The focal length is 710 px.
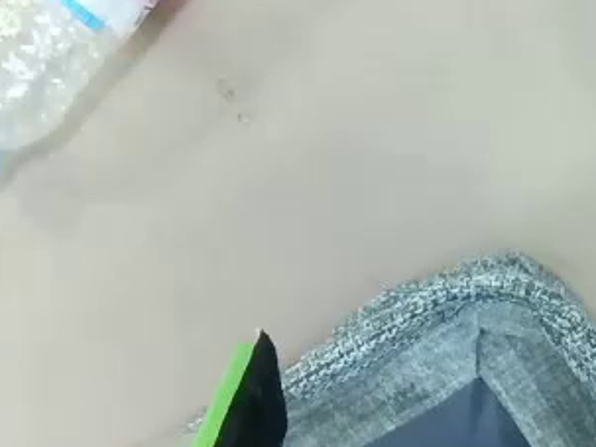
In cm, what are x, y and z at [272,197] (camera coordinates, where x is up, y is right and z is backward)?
(0.9, -1.0, -26.2)

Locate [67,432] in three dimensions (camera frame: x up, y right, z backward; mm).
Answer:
(-90, -102, -294)

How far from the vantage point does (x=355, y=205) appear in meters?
0.251

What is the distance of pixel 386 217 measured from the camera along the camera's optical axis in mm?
247

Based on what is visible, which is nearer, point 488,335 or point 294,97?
point 488,335

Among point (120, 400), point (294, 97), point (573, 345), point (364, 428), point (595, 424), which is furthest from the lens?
point (120, 400)

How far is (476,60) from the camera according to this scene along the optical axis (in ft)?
0.780

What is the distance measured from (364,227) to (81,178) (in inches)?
4.89

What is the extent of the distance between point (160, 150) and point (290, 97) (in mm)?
58

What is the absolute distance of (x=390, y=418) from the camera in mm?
238

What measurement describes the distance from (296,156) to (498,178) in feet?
0.241

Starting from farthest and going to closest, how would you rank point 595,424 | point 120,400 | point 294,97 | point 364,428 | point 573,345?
1. point 120,400
2. point 294,97
3. point 364,428
4. point 595,424
5. point 573,345

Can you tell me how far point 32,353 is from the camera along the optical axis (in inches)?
11.84

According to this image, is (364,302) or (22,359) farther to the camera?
(22,359)

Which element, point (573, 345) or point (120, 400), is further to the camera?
point (120, 400)

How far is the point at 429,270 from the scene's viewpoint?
9.52 inches

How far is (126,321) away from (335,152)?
4.30 inches

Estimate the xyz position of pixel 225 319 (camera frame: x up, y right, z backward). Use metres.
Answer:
(-0.036, -0.028, -0.268)

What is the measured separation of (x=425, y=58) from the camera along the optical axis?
0.244 meters

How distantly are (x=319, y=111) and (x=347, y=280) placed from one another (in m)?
0.062

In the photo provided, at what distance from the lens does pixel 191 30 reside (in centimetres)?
27.7

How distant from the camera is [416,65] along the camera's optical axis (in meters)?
0.245

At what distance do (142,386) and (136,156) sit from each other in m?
0.091
